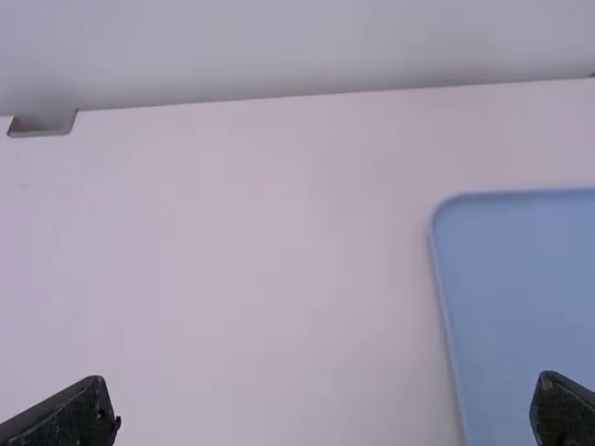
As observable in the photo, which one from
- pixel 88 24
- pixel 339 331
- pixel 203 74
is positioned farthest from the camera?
pixel 203 74

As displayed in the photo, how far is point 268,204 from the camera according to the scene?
14.52 inches

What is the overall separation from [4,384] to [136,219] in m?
0.150

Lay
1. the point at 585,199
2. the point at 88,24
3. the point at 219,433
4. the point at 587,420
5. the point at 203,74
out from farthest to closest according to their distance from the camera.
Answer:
the point at 203,74
the point at 88,24
the point at 585,199
the point at 219,433
the point at 587,420

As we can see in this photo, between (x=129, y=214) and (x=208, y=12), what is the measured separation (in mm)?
190

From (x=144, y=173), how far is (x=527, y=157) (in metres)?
0.342

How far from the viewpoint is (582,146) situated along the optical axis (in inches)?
14.76

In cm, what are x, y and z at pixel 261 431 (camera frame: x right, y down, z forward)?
(-2.3, 13.4, 27.3)

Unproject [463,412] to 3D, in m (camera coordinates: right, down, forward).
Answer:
(0.105, 0.120, 0.264)

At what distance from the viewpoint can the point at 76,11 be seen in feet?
1.282

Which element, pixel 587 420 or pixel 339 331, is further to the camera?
pixel 339 331

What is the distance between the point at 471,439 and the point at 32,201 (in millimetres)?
399

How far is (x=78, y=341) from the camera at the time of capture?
0.317m

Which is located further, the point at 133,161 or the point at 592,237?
the point at 133,161

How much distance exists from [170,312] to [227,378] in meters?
0.068

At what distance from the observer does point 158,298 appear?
1.084ft

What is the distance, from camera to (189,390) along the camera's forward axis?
0.291 meters

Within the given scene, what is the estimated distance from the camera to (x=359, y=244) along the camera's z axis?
1.117ft

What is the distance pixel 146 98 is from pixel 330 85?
0.637 feet

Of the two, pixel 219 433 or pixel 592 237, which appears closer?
pixel 219 433

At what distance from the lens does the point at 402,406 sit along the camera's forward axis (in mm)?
273

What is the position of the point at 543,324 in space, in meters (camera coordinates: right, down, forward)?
(0.173, 0.071, 0.292)

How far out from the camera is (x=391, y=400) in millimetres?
276
